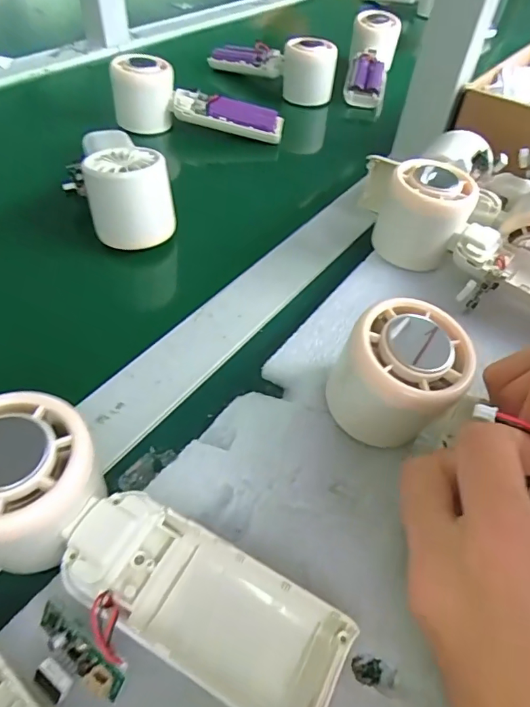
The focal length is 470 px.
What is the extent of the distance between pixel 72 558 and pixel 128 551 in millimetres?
20

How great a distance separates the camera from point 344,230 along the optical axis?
1.232ft

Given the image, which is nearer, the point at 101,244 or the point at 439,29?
the point at 101,244

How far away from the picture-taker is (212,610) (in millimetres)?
176

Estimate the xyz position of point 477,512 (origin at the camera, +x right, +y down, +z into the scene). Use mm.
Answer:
(61, 46, 135)

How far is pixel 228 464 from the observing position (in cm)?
22.2

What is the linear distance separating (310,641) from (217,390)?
0.431 ft

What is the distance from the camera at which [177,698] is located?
0.163 m

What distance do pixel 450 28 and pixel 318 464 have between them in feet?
2.392

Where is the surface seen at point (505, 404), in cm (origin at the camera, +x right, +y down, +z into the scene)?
(10.3, 2.2, 20.0)

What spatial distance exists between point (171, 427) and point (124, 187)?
0.163 m

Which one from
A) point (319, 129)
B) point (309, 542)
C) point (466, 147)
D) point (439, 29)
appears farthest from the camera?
point (439, 29)

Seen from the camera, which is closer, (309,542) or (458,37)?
(309,542)

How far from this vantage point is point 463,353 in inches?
8.26

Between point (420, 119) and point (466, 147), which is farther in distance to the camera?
point (420, 119)

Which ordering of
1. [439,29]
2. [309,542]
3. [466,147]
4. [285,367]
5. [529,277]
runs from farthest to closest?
[439,29] → [466,147] → [529,277] → [285,367] → [309,542]

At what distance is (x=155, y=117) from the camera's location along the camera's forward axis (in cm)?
45.1

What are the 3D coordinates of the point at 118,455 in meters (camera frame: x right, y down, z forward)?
(-0.073, 0.051, 0.232)

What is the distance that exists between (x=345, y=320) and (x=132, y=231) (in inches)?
6.24

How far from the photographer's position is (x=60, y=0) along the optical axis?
103.4cm

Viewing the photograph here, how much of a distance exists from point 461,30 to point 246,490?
30.14 inches

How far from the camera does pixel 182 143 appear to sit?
1.557 ft

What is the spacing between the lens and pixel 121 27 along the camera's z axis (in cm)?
60.0
